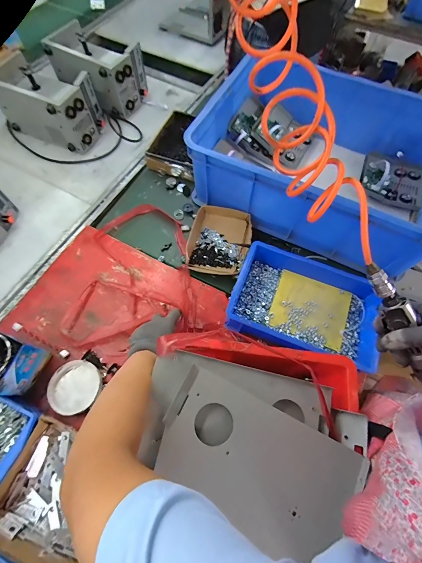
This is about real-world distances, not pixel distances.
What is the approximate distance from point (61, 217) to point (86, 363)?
1.382 ft

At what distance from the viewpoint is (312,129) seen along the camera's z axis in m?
0.370

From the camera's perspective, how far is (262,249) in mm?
630

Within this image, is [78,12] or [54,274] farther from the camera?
[78,12]

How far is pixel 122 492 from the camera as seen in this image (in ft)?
0.736

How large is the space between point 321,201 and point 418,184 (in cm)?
59.8

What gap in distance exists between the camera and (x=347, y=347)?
583 millimetres

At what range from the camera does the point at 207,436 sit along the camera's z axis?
1.226ft

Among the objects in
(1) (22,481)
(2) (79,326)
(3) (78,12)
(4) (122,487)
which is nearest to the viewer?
(4) (122,487)

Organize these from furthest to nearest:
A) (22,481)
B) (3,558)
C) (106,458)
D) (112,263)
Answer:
(112,263)
(22,481)
(3,558)
(106,458)

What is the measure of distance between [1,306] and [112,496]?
0.595m

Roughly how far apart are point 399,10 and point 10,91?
1.503 meters

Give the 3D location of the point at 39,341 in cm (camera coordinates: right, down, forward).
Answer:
(-37.7, 13.1, 60.0)

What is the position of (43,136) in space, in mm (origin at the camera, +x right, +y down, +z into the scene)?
(-518, -448, 842)

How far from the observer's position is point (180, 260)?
2.268 feet

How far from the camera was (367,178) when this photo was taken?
2.439 ft

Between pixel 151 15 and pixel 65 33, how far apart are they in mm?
460

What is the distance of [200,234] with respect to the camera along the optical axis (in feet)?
2.342

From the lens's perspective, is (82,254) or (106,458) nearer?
(106,458)

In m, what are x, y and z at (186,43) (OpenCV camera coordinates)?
(-0.095, -0.919, 1.052)

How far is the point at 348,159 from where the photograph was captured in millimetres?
837

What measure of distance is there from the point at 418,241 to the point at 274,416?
1.451 ft

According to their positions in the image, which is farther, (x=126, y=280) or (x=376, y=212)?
(x=126, y=280)
